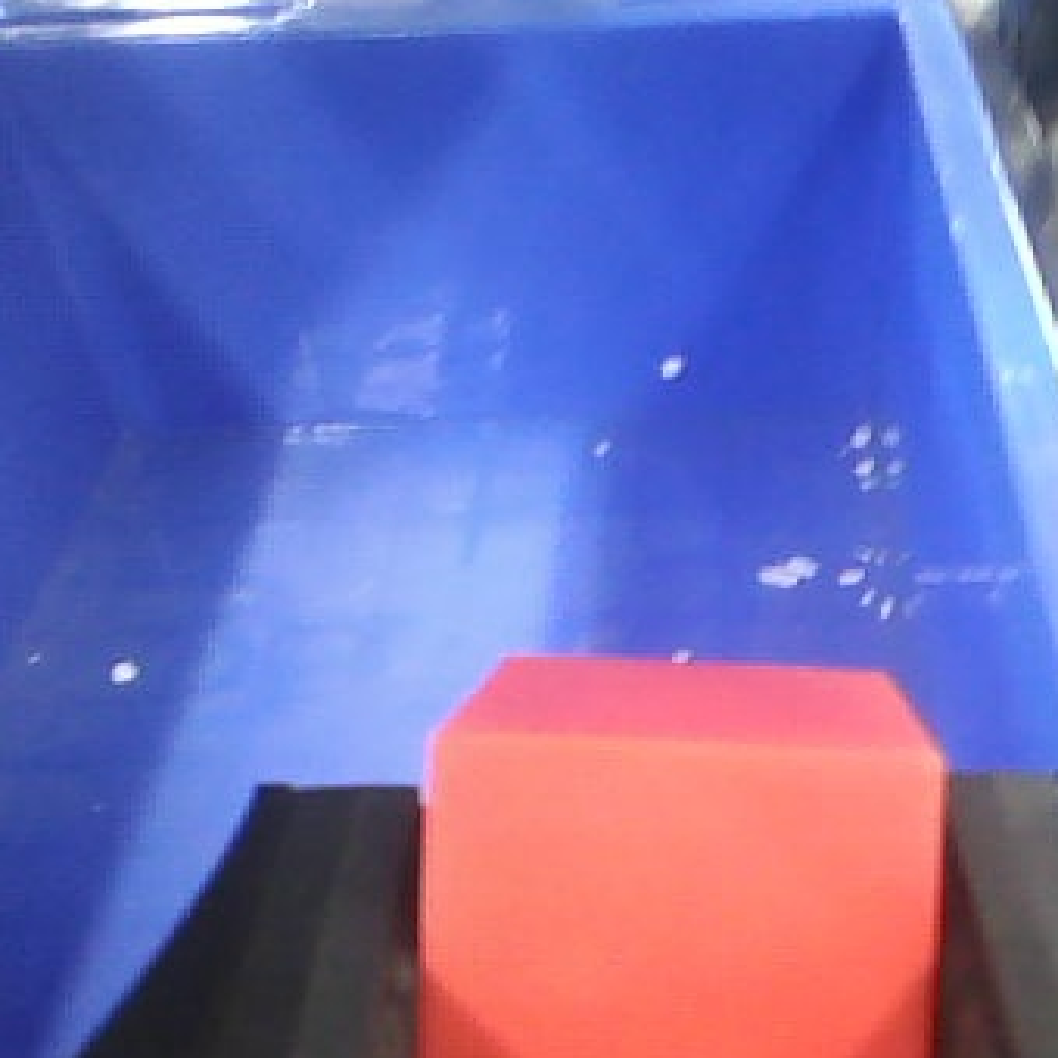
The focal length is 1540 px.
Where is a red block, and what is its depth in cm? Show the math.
Location: (683, 860)
Edges: (425, 943), (935, 968)
Size in the image = √((935 − 425)² + (968 − 943)²) = 511 px
Actual size ≈ 3.3 cm
Distance from the camera = focal length × actual size ÷ size in the image = 1540 × 3.3 ÷ 511 = 9.9 cm
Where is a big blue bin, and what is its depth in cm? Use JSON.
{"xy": [185, 393], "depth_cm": 61.0}
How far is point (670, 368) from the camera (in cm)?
60.3
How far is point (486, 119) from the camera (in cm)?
54.6
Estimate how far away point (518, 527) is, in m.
0.57
